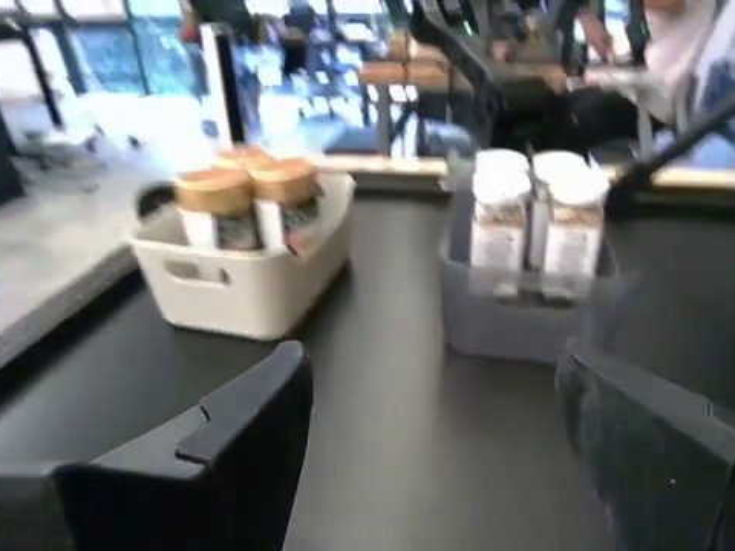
Please report the distance between the lens and the spot at pixel column 212, row 351. In metres, please. Number only. 0.406
How much distance separates the camera from the spot at pixel column 685, row 340 in metres? Number only. 0.391
Under 0.5 m from the camera, the spot at pixel column 20, row 412? Yes
What is the distance between the camera and the spot at pixel column 132, row 61 in metres? Number only. 3.916
